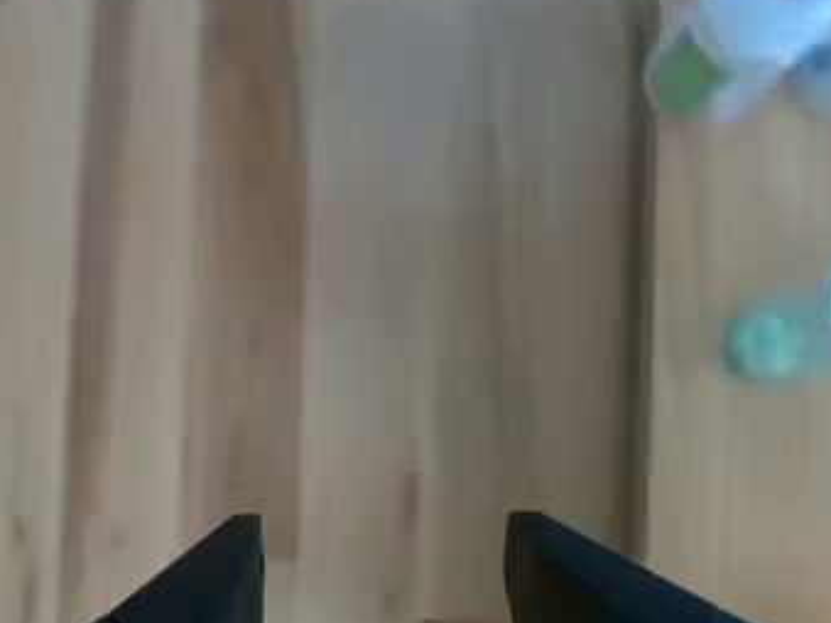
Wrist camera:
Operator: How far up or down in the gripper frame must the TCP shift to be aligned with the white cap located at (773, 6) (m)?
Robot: Up: 0.081 meters.
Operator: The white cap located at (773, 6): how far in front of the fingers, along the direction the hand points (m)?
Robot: 0.126 meters.
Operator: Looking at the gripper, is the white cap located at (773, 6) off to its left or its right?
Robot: Right.
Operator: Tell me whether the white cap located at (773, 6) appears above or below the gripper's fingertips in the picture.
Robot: Above.
